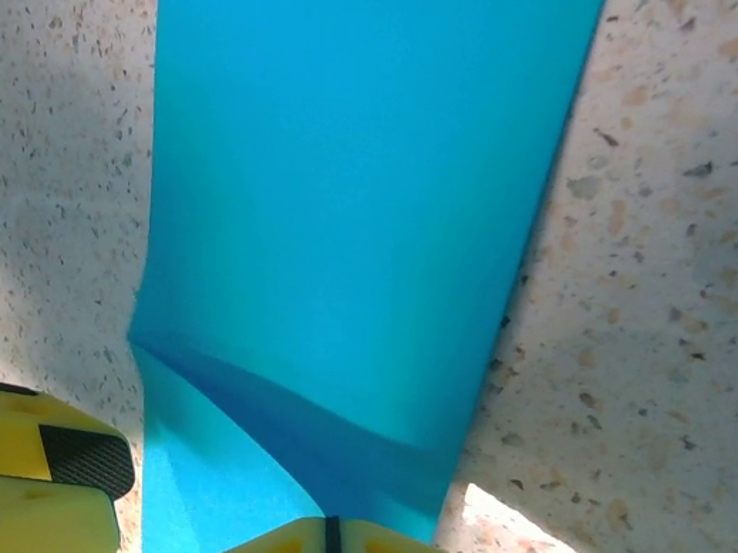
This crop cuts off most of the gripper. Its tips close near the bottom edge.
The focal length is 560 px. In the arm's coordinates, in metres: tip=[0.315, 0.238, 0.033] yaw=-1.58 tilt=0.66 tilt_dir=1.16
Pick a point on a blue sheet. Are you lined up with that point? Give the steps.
Blue sheet: pixel (354, 144)
Going straight down, the gripper lands at: (404, 491)
Error right in the image ≈ -0.012 m
Error up in the image ≈ 0.067 m
Image right, in the arm's axes = (cos(yaw), sin(yaw)) = (cos(-1.58), sin(-1.58)) = (-0.009, -1.000)
Image up, in the arm's axes = (-sin(yaw), cos(yaw)) = (1.000, -0.009)
Move = error right × image right + error up × image up = -0.012 × (-0.009, -1.000) + 0.067 × (1.000, -0.009) = (0.067, 0.011) m
Goal = tip + move = (0.315, 0.238) + (0.067, 0.011) = (0.382, 0.249) m
Distance to move = √(0.067² + 0.011²) = 0.068 m
Lined up (within 0.02 m)? 0.068 ≥ 0.02, so no
